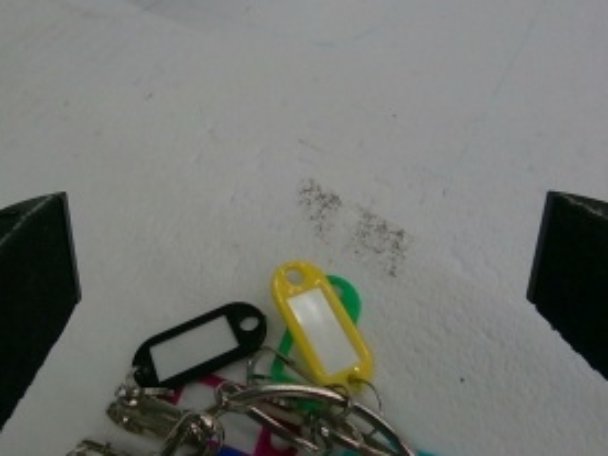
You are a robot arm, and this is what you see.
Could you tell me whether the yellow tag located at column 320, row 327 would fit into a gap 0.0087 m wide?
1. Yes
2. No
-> 2
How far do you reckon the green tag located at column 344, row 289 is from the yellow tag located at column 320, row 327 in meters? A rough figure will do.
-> 0.02 m
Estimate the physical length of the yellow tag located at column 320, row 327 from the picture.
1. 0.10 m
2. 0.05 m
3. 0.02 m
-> 2
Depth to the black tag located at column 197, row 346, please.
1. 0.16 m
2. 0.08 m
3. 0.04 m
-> 1
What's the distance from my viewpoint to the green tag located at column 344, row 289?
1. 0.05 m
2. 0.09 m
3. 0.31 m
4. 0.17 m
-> 4
